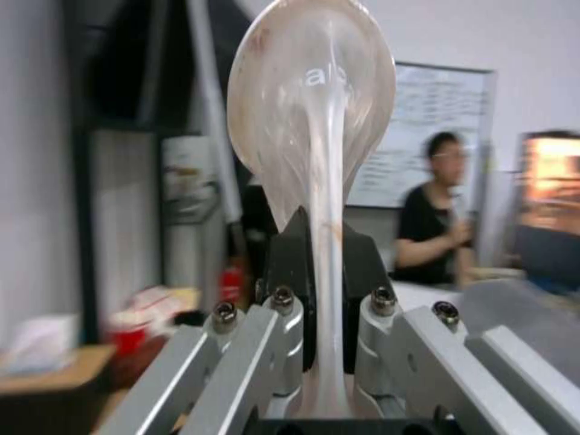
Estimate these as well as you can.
closer one (the spot at pixel (523, 125), the spot at pixel (83, 79))	The spot at pixel (83, 79).
closer one (the spot at pixel (136, 283), the spot at pixel (365, 186))	The spot at pixel (136, 283).
line length the spot at pixel (365, 186) to the spot at pixel (523, 125)	1.42 m.
the spot at pixel (416, 139) / the spot at pixel (397, 181) distance	0.30 m.
camera depth of the spot at pixel (397, 181)	2.50 m.
straight-line distance the spot at pixel (83, 79) to the spot at pixel (136, 283)	0.62 m.
